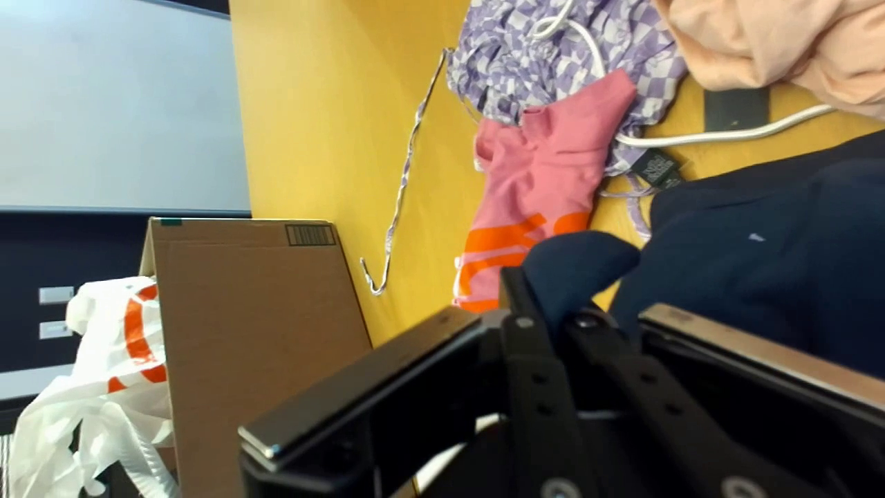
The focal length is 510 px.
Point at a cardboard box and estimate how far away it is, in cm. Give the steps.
Position in the image: (259, 305)
Edges: (166, 363), (365, 327)
Span in pixels = √((365 - 166)² + (363 - 327)²) = 202 px
Real span ≈ 25.4 cm
Distance = focal length × real span / span in pixels = 510 × 25.4 / 202 = 64.1 cm
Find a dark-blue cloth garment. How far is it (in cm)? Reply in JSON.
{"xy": [763, 251], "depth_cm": 19.9}
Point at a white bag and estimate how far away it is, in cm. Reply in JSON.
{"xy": [112, 396], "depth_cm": 56.3}
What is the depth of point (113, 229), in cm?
222.6
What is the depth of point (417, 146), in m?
0.626
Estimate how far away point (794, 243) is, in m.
0.192
